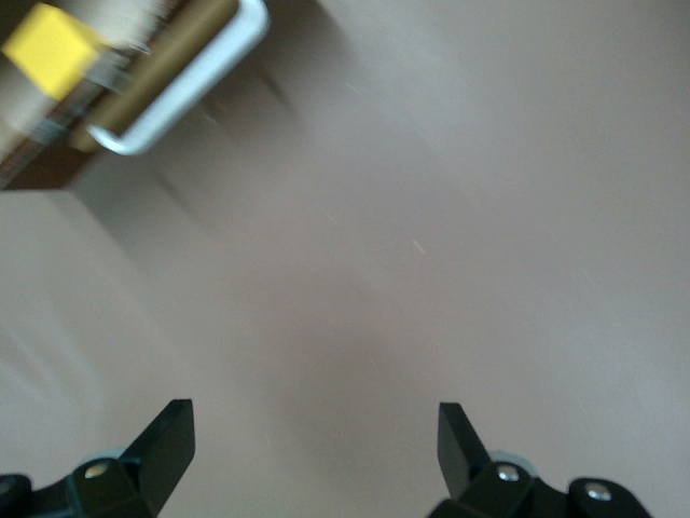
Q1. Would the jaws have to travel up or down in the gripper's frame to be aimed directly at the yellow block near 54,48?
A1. Up

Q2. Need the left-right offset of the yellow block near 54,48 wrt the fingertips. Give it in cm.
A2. Left: 20.4 centimeters

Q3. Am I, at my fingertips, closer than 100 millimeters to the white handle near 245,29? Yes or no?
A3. No

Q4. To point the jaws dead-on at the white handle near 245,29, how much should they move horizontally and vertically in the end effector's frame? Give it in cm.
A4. Left: 6.9 centimeters, up: 22.3 centimeters

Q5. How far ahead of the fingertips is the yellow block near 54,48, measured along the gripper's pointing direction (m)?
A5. 0.167 meters

